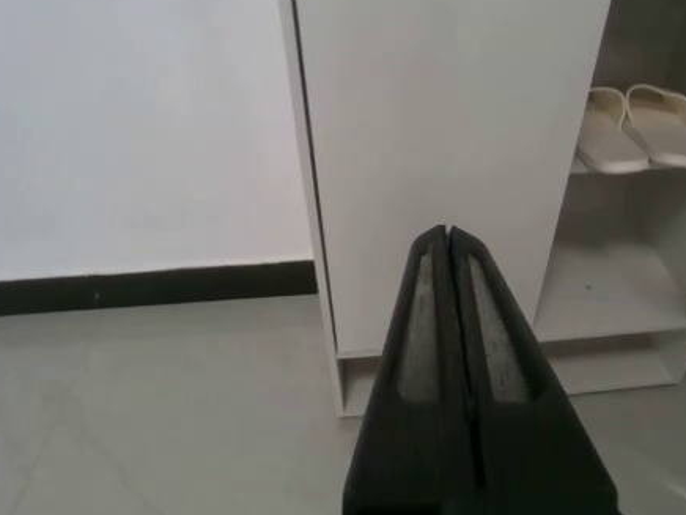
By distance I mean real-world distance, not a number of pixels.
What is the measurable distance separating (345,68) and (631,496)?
565 mm

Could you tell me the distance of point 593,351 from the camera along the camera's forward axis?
0.685 metres

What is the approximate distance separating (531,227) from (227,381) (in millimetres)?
464

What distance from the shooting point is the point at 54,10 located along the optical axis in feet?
1.949

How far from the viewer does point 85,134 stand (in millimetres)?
677

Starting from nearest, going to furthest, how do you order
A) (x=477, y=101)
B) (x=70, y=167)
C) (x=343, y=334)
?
(x=477, y=101) < (x=343, y=334) < (x=70, y=167)

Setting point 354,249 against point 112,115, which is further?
point 112,115

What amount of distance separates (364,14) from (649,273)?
20.67 inches

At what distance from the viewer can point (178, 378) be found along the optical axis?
0.731 m

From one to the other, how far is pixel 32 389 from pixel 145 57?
1.538ft

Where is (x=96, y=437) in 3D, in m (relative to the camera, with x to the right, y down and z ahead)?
(-0.310, 0.229, 0.684)

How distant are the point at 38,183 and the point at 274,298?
0.343m

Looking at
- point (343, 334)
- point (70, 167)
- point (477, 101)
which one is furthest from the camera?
point (70, 167)

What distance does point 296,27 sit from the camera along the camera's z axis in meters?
0.358

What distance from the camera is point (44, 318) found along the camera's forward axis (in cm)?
82.3

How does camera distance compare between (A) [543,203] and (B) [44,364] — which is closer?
(A) [543,203]

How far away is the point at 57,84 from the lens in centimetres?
64.1

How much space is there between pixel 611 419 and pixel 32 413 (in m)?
0.763

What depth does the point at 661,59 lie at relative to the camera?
620 millimetres

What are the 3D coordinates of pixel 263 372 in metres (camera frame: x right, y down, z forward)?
(-0.108, 0.160, 0.725)

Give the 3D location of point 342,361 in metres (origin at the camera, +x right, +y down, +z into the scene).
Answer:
(0.000, 0.122, 0.603)

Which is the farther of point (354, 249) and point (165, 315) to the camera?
point (165, 315)

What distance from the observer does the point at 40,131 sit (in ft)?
2.210
